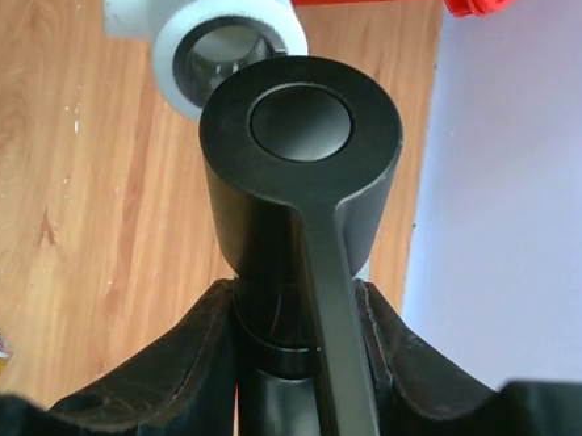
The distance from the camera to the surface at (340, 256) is 75 mm.
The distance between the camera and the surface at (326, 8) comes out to 583 mm.
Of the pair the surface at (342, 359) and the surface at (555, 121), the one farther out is the surface at (555, 121).
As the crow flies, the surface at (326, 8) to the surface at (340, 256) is 555 mm.
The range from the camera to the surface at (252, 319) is 106 mm.
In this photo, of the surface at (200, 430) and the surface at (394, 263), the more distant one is the surface at (394, 263).
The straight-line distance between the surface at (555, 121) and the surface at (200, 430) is 708 mm.
